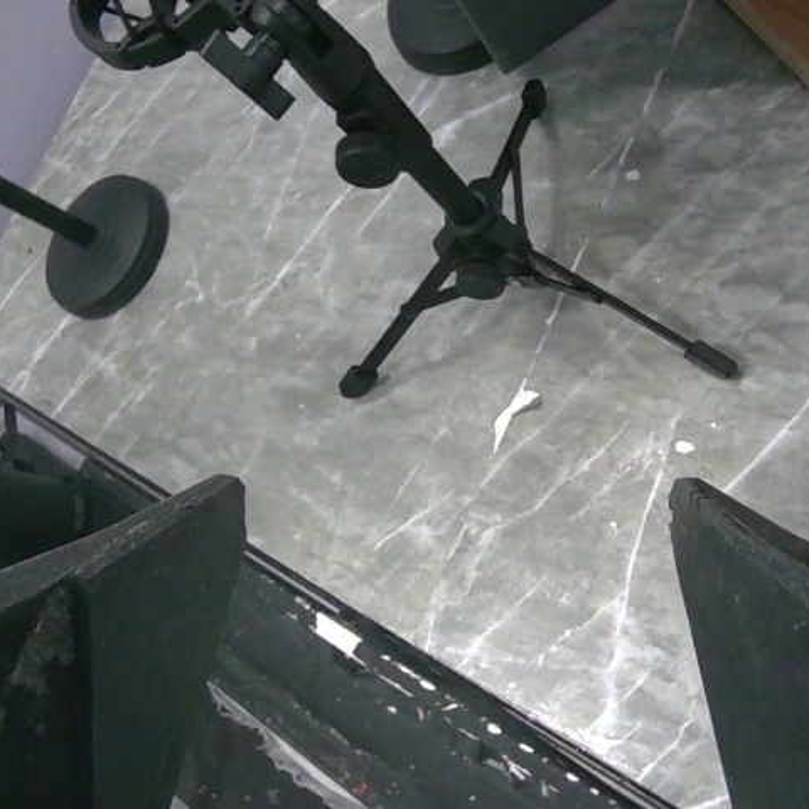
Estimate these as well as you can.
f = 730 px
Question: Imagine showing someone this image flipped left-to-right; which object would they see farther right, the tripod at (x=491, y=260) or the small black knob at (x=366, y=152)?
Answer: the small black knob

Question: With x increasing to the right across the image, is the x-coordinate of the small black knob at (x=366, y=152) less than that of the tripod at (x=491, y=260)?
Answer: yes

